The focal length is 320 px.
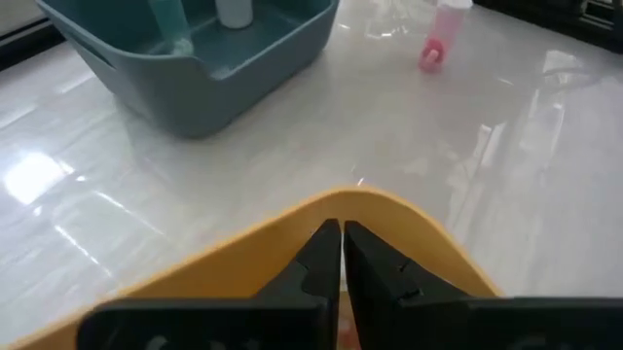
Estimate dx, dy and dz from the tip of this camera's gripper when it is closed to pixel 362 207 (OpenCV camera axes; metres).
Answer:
(0.009, -0.008, 0.013)

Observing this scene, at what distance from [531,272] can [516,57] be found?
23.6 centimetres

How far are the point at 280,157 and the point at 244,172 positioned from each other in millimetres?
28

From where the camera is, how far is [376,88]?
0.277m

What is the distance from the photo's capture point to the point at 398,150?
9.41 inches

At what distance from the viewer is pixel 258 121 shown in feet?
0.807

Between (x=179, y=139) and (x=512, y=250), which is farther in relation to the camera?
(x=179, y=139)

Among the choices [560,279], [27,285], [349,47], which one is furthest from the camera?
[349,47]

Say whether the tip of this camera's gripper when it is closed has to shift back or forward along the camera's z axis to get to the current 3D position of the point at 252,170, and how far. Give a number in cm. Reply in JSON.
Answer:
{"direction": "forward", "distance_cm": 11.0}

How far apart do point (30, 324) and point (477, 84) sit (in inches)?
14.26

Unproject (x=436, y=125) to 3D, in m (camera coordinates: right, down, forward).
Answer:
(0.100, -0.043, 0.257)

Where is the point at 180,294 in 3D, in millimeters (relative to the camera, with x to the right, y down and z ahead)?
(-42, 37, 99)

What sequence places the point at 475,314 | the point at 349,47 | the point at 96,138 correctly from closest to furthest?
the point at 475,314
the point at 96,138
the point at 349,47

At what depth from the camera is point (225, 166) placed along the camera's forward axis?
0.720 feet

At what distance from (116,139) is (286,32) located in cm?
18.1

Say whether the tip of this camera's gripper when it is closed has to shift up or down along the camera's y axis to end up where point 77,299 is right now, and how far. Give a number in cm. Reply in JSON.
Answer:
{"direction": "down", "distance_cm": 4.6}

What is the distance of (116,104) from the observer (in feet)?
0.807

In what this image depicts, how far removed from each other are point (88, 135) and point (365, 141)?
8.05 inches

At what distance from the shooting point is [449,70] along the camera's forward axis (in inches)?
11.81

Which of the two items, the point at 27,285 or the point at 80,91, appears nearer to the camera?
the point at 27,285

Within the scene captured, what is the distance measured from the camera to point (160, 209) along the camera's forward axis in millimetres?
198

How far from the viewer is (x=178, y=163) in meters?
0.219

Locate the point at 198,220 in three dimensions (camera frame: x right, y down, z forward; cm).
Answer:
(-7.2, 2.6, 19.6)

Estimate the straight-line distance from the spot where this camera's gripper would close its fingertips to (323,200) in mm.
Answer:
14

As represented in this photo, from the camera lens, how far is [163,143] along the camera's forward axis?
8.96 inches

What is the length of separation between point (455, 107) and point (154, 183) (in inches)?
9.63

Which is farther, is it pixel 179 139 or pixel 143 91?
pixel 179 139
